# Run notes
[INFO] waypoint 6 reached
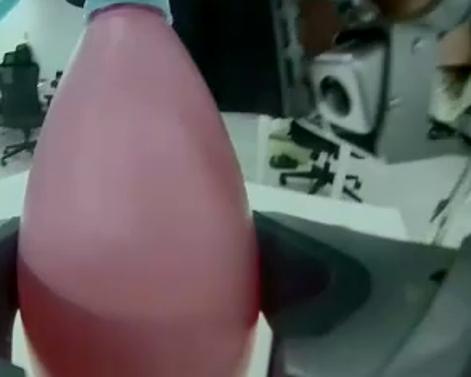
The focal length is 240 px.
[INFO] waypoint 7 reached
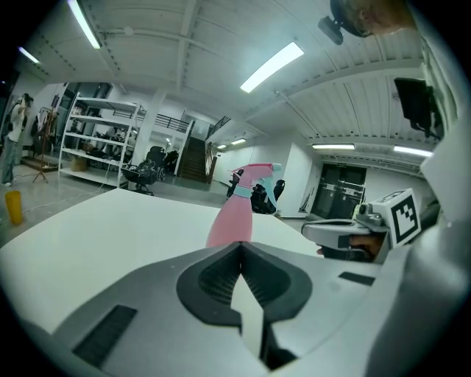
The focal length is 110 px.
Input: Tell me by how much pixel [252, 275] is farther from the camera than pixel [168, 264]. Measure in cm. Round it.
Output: 3 cm.
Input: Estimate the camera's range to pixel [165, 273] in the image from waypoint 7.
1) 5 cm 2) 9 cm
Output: 1
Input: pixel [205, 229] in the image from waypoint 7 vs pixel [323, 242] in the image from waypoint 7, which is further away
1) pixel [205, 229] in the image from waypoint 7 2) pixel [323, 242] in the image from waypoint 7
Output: 1
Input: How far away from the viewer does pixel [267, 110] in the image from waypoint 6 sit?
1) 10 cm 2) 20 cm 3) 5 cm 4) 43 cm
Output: 1
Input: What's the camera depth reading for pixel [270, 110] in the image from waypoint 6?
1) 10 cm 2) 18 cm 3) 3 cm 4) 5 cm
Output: 1
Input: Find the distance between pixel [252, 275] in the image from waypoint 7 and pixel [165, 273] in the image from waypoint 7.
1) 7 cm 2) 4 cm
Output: 1
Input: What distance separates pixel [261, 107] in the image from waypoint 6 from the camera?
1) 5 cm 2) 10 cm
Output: 2
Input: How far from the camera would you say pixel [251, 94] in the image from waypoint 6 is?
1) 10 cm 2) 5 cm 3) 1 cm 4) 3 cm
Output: 1
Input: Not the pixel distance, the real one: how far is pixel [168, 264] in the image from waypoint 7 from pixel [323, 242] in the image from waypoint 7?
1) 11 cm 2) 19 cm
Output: 2
